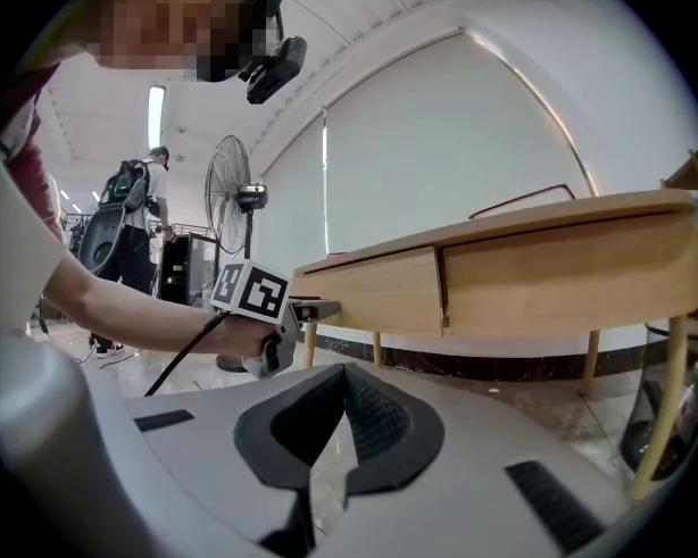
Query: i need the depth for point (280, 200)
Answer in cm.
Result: 206.7 cm.
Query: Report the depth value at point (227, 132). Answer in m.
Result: 1.863 m.
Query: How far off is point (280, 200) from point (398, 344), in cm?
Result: 218.4 cm.
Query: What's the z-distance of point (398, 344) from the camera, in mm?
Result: 781 mm.
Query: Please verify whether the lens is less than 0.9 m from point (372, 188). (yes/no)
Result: No.
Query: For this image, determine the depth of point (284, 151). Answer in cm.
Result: 214.9 cm.
